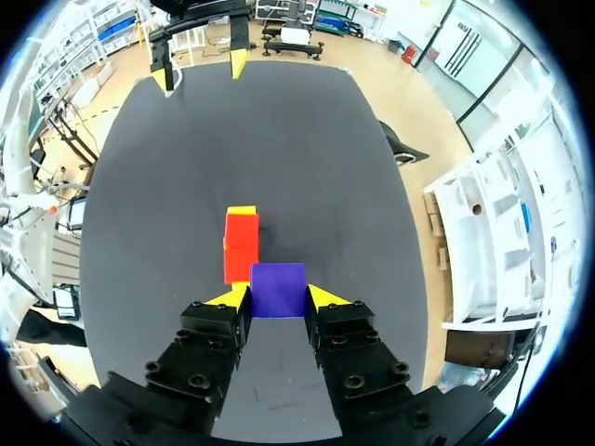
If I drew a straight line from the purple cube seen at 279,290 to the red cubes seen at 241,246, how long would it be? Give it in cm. 5.7
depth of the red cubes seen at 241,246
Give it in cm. 16.0
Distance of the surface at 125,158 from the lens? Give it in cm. 29.4
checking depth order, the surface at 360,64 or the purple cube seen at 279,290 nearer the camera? purple cube seen at 279,290
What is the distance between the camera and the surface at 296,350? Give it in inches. 9.3
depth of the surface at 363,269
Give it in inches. 11.3
